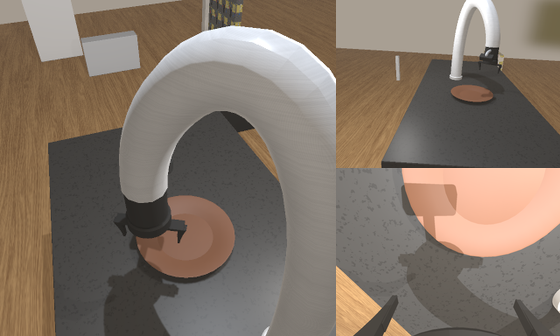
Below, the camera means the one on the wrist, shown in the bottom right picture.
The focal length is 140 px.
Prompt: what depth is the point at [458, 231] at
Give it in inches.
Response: I'd estimate 8 in.

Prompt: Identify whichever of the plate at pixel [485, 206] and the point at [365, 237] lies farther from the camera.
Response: The point at [365, 237] is the farther one.

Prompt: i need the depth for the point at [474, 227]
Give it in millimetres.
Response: Somewhere near 213 mm.

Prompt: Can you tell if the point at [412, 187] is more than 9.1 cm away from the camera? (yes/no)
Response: yes

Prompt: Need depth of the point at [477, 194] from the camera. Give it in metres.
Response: Looks like 0.19 m.

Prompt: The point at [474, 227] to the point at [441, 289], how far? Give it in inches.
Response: The distance is about 6 in.

